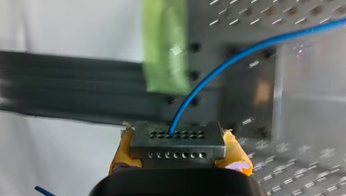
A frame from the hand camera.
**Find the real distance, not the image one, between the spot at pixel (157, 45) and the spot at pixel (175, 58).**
~2.6 centimeters

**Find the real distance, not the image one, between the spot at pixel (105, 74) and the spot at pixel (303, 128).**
~23.1 centimeters

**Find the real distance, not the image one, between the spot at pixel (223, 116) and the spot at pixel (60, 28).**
~23.4 centimeters

